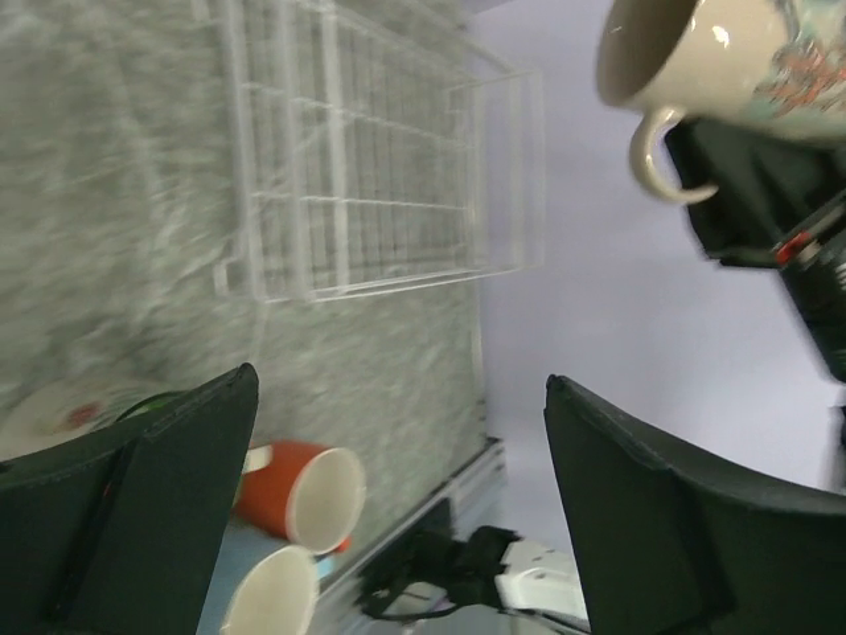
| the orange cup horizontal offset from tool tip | 9.0 cm left |
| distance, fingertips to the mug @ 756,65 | 23.5 cm |
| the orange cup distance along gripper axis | 6.6 cm |
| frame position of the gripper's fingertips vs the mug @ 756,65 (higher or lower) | lower |
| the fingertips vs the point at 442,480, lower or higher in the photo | higher |
